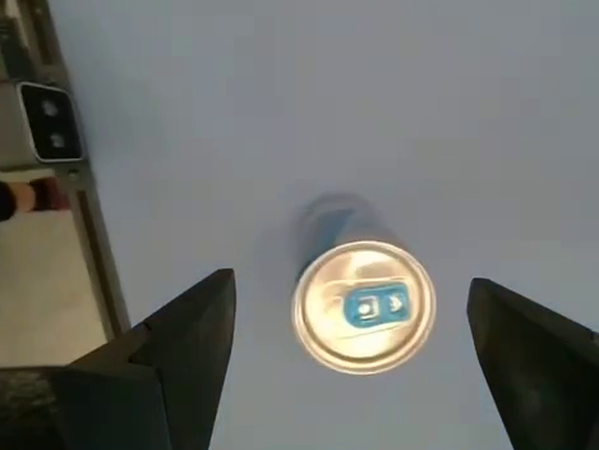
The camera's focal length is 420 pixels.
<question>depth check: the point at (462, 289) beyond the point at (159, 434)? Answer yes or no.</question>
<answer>Yes.</answer>
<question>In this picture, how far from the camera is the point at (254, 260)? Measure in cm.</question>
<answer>~30.7cm.</answer>
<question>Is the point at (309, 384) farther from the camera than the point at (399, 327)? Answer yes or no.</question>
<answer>Yes.</answer>
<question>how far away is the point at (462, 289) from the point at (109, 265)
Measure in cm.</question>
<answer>~26.3cm.</answer>
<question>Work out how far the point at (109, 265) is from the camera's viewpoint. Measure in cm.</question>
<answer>~31.1cm.</answer>
